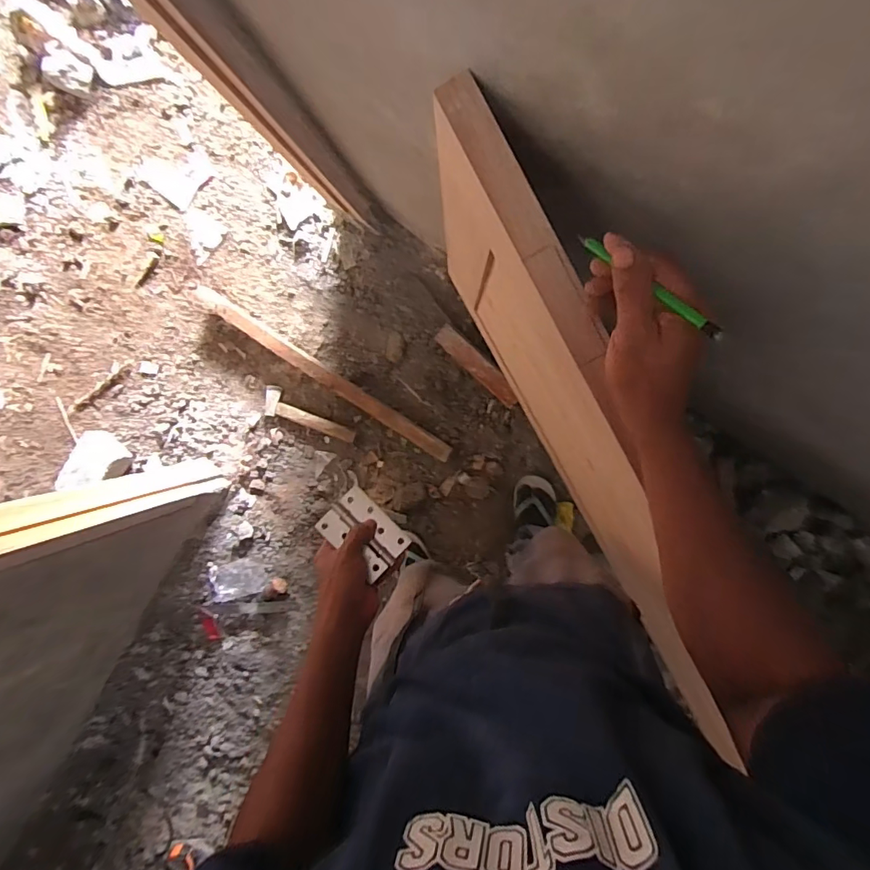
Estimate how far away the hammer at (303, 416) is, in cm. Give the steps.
Opposite edges: (264, 403), (355, 432)
Actual size across the line of sight ≈ 27.4 cm
Apparent size = √((355 - 264)² + (432 - 403)²) = 96 px
Focal length ≈ 500 px
Depth = focal length · actual size / apparent size = 500 · 27.4 / 96 = 142.7 cm
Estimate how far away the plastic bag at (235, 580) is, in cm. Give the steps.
Opposite edges: (210, 586), (268, 572)
Actual size across the line of sight ≈ 17.7 cm
Apparent size = √((268 - 210)² + (586 - 572)²) = 60 px
Depth = focal length · actual size / apparent size = 500 · 17.7 / 60 = 147.5 cm
